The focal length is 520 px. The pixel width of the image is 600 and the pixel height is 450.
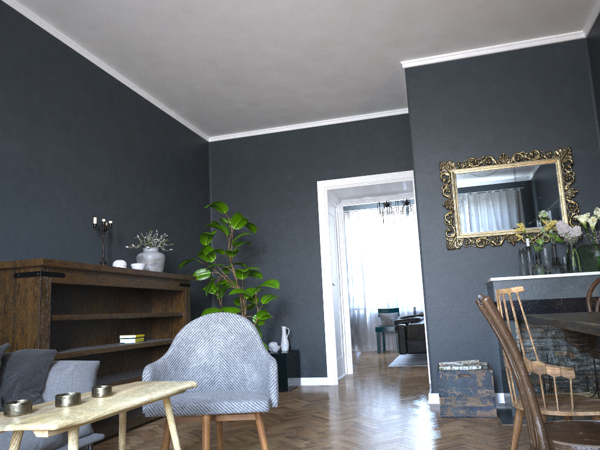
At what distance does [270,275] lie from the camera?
6.03 meters

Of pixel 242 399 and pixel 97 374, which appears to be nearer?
pixel 242 399

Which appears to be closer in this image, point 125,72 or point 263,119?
point 125,72

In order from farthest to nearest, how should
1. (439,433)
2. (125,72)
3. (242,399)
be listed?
(125,72), (439,433), (242,399)

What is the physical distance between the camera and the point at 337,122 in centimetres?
604

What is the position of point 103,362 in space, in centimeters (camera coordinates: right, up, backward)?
(-155, -102, -409)

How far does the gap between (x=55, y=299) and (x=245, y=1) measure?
8.21 ft

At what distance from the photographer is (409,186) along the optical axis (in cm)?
623

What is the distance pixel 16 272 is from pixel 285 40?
105 inches

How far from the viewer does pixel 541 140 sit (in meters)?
4.34

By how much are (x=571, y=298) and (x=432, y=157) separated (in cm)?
165

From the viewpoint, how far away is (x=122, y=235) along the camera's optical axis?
4562 mm

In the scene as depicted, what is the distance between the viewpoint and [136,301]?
460 centimetres

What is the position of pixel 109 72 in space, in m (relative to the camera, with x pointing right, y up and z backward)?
(-1.68, 1.41, -4.57)

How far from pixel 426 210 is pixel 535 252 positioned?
93 centimetres

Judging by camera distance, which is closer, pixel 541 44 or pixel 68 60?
pixel 68 60

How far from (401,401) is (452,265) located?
124 cm

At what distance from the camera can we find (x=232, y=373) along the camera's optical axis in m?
2.73

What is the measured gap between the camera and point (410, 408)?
4126 millimetres

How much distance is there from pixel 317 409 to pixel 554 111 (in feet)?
10.4

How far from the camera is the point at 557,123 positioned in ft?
14.2

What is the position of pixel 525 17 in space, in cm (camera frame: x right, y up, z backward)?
(178, 170, -409)

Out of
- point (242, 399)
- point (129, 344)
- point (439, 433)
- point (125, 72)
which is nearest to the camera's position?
point (242, 399)
